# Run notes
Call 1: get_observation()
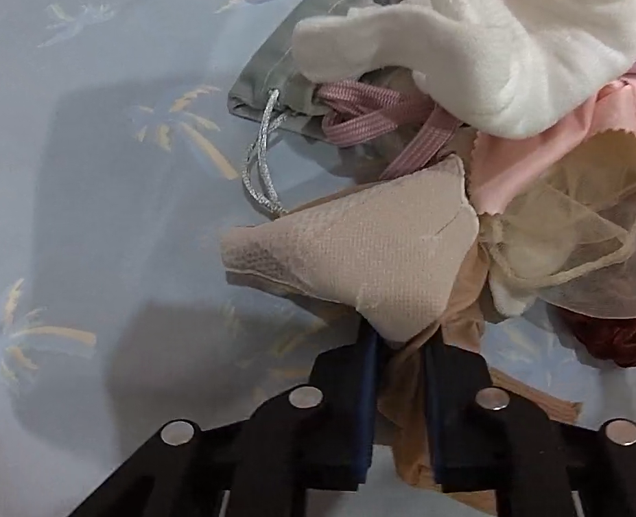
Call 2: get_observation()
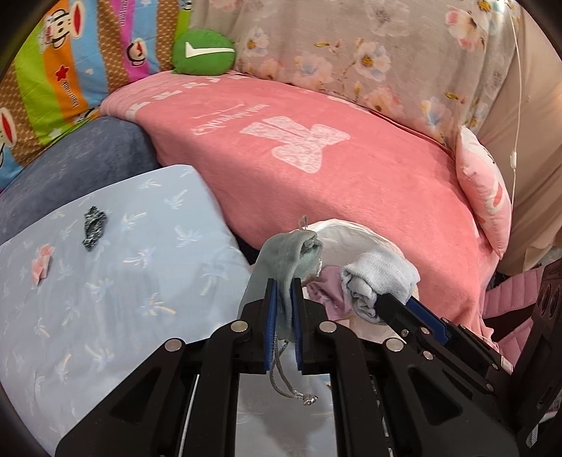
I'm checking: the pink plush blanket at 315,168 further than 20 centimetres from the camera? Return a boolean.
True
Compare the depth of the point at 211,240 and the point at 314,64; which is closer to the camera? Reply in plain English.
Measured from the camera, the closer of the point at 211,240 and the point at 314,64 is the point at 211,240.
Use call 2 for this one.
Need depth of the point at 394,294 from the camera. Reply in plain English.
The point at 394,294 lies at roughly 14.2 centimetres from the camera.
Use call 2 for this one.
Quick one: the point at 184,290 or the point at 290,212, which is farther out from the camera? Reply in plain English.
Out of the point at 290,212 and the point at 184,290, the one further from the camera is the point at 290,212.
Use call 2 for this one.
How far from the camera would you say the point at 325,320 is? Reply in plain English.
In camera coordinates, the point at 325,320 has a depth of 8.5 centimetres.
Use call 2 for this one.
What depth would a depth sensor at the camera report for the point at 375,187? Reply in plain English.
Looking through the camera, the point at 375,187 is about 43.4 centimetres away.
